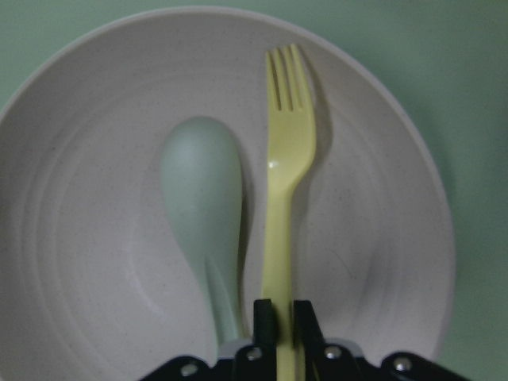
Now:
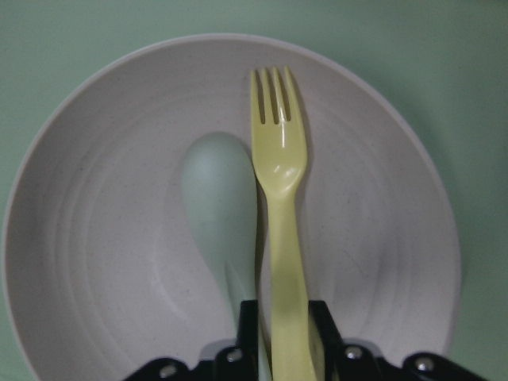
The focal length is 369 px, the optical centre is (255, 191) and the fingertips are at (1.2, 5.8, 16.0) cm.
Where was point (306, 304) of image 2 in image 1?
[291, 304]
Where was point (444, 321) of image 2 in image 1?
[433, 328]
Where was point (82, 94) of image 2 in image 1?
[56, 65]
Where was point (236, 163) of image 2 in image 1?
[221, 151]
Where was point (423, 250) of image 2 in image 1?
[416, 253]
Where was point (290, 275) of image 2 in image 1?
[278, 273]
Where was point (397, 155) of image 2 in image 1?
[395, 151]
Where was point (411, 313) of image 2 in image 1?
[399, 318]
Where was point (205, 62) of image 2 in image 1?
[194, 38]
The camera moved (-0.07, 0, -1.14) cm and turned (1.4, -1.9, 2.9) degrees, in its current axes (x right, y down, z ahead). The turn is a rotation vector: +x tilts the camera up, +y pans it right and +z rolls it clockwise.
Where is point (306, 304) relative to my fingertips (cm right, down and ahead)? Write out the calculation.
Same point in image 1: (291, 304)
Lens distortion: small
With the camera's turn undone = (291, 304) rotated by (-1.4, 1.9, -2.9) degrees = (310, 312)
Disparity in y = 312 - 304 = 8 px, too small to triangulate
Estimated depth ≈ 16.4 cm
Right of the camera = (x - centre x) * depth / focal length = (306 - 255) * 16.4 / 369 = 2.3 cm
Down from the camera = (y - centre y) * depth / focal length = (304 - 191) * 16.4 / 369 = 5.0 cm
Offset = (right, down, depth) - fingertips = (2.3, 5.0, 16.4) - (1.2, 5.8, 16.0) = (1.1, -0.8, 0.4) cm
Between the fingers? yes
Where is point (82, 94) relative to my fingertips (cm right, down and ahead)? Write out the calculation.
Same point in image 1: (56, 65)
Lens distortion: small
With the camera's turn undone = (56, 65) rotated by (-1.4, 1.9, -2.9) degrees = (67, 87)
Disparity in x = 67 - 82 = -15 px
Pixels from centre = 67 - 255 = -188 px
Depth = (focal length * move right - pixels from centre * move ahead) / disparity = (369 * (-0.07) - (-188) * (-1.14)) / (-15) = (-25.83 - 214.32) / (-15) = -240.15 / (-15) = 16.0 cm
Right of the camera = (x - centre x) * depth / focal length = (82 - 255) * 16.0 / 369 = -7.5 cm
Down from the camera = (y - centre y) * depth / focal length = (94 - 191) * 16.0 / 369 = -4.2 cm
Offset = (right, down, depth) - fingertips = (-7.5, -4.2, 16.0) - (1.2, 5.8, 16.0) = (-8.7, -10.0, 0.0) cm
Between the fingers? no
